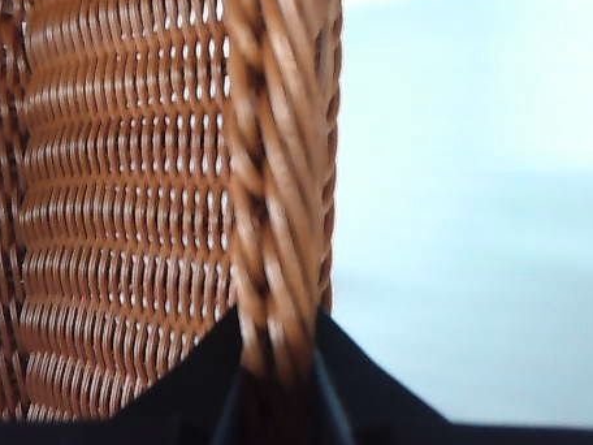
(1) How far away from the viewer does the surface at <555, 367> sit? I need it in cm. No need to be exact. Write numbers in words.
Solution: twenty-five centimetres
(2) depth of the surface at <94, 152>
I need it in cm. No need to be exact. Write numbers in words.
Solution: twenty-one centimetres
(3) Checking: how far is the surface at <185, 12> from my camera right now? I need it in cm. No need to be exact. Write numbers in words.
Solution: nineteen centimetres
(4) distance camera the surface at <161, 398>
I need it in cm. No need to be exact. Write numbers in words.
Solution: nine centimetres
